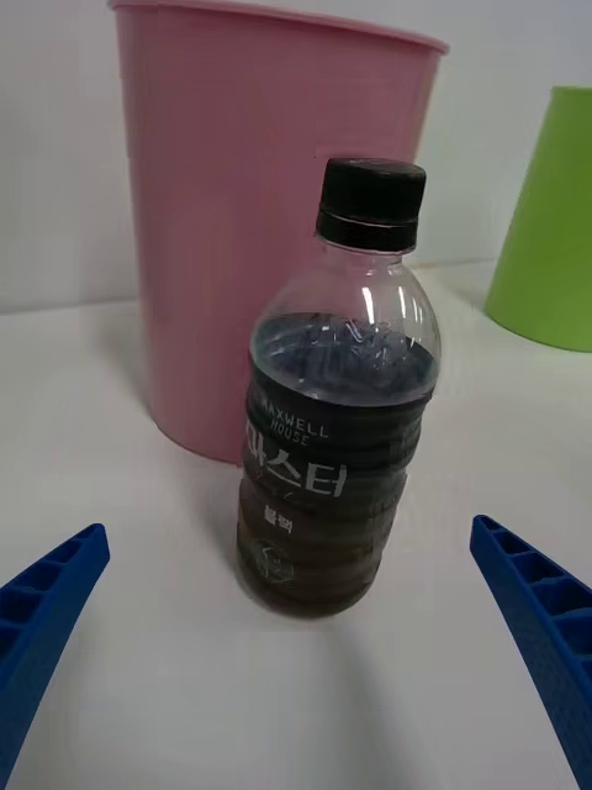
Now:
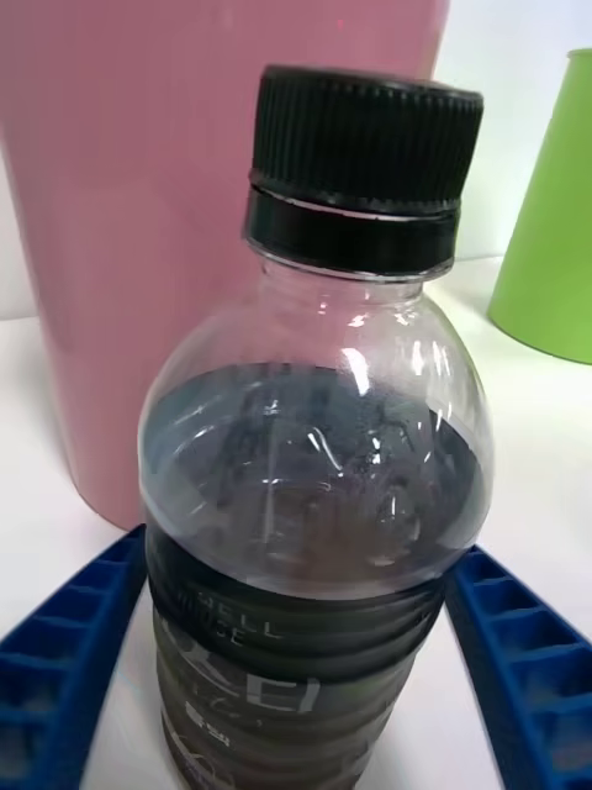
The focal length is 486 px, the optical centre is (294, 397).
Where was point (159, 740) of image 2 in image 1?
[233, 567]
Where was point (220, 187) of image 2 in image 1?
[286, 206]
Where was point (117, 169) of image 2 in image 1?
[224, 194]
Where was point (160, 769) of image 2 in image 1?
[236, 581]
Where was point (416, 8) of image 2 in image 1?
[409, 99]
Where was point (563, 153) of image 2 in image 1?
[544, 174]
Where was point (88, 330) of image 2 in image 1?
[190, 298]
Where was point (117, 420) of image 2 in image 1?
[202, 362]
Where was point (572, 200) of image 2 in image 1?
[551, 213]
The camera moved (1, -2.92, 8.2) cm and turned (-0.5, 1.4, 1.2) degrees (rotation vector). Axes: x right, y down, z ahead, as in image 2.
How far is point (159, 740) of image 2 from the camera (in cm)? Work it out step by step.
In image 1: (233, 567)
Lens distortion: small
With the camera's turn undone = (233, 567) rotated by (0.5, -1.4, -1.2) degrees = (225, 564)
Shift in y = 564 - 740 = -176 px
Pixels from centre = 564 - 397 = 167 px
Depth = (focal length * move down - pixels from centre * move ahead) / shift = (486 * (-2.92) - 167 * 8.2) / (-176) = (-1419.12 - 1369.4) / (-176) = -2788.52 / (-176) = 15.8 cm
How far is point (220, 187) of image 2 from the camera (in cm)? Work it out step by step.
In image 1: (286, 206)
Lens distortion: small
With the camera's turn undone = (286, 206) rotated by (0.5, -1.4, -1.2) degrees = (270, 201)
Shift in x = 270 - 220 = 50 px
Pixels from centre = 270 - 294 = -24 px
Depth = (focal length * move right - pixels from centre * move ahead) / shift = (486 * 1 - (-24) * 8.2) / 50 = (486 - (-196.8)) / 50 = 682.8 / 50 = 13.7 cm
